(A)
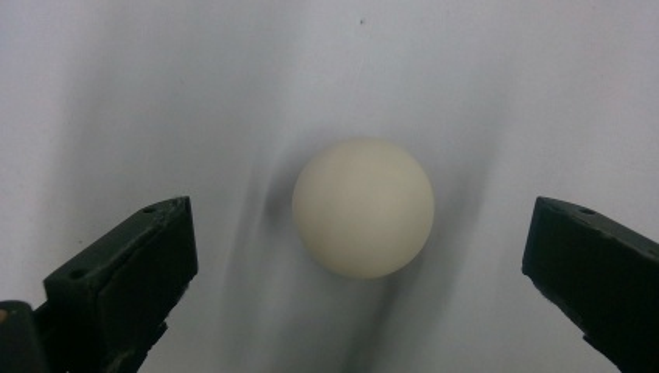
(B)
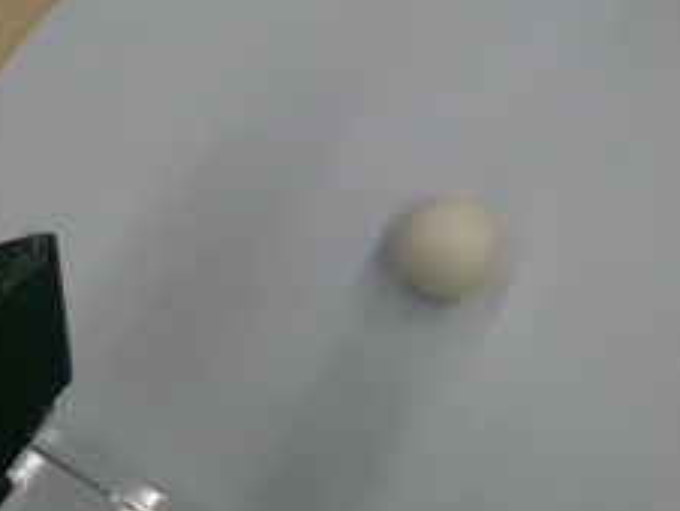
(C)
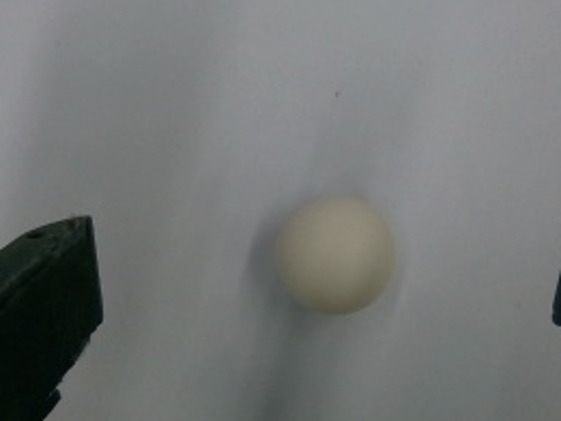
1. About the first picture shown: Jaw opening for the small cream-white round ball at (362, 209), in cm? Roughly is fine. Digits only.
4
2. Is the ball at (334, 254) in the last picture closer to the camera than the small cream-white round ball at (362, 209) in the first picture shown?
No
